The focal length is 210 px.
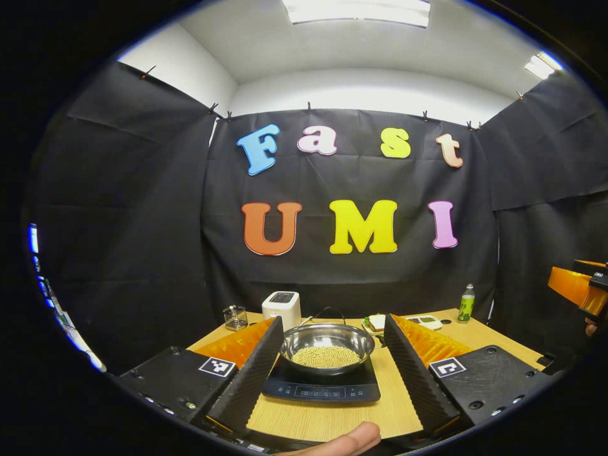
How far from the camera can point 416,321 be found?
65.9 centimetres

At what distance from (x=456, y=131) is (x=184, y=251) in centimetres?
173.4

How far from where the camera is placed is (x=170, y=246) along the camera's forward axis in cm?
76.2

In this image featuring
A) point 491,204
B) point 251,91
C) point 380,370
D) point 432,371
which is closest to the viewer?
point 432,371

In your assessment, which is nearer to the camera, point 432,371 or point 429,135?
point 432,371

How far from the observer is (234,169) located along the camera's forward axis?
40.50 inches

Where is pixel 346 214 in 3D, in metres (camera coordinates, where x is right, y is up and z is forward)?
(0.200, 0.075, 0.950)

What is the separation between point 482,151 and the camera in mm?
824

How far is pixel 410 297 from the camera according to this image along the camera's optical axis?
34.07 inches

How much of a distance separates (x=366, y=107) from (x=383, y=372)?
157.1 centimetres

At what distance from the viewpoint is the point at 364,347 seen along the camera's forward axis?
1.452 ft

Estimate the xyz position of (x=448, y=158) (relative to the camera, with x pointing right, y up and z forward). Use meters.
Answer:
(0.807, 0.472, 0.879)

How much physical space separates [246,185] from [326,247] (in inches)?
21.65

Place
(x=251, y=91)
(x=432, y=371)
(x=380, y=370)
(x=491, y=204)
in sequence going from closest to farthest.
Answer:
1. (x=432, y=371)
2. (x=380, y=370)
3. (x=491, y=204)
4. (x=251, y=91)

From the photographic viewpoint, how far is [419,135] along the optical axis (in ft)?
3.055

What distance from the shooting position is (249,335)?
11.8 cm

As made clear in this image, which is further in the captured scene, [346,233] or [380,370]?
[346,233]

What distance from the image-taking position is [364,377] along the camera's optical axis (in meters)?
0.345

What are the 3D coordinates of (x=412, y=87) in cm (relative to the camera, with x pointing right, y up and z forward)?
(78.5, 129.4, 106.2)

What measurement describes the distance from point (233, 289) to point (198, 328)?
31.9cm

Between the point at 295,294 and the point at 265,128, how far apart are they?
39.86 inches

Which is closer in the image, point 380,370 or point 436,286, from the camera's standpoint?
point 380,370

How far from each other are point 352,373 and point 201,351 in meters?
0.470
